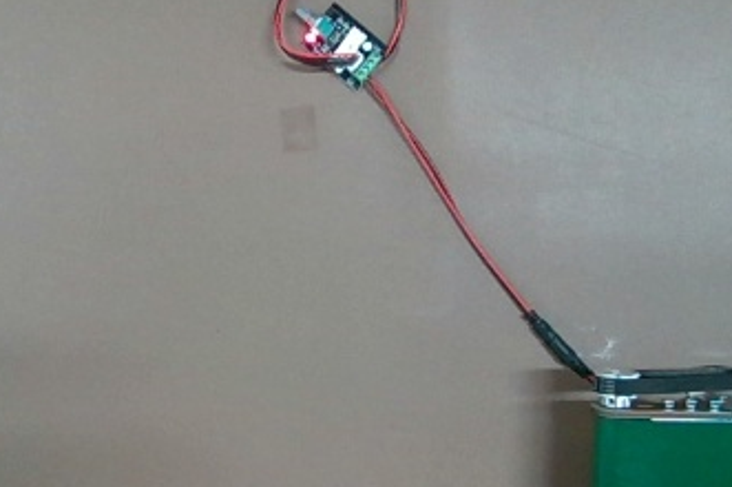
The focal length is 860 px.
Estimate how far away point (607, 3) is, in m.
0.566
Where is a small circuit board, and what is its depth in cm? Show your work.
Pixel: (332, 36)
Edge pixels: (310, 16), (372, 69)
Size in pixels = sqrt((372 - 310)**2 + (69 - 16)**2) = 82 px
True size ~ 5.4 cm
Distance = focal length * true size / size in pixels = 860 * 5.4 / 82 = 56.6 cm
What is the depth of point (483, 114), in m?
0.575
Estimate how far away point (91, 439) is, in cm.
60.0
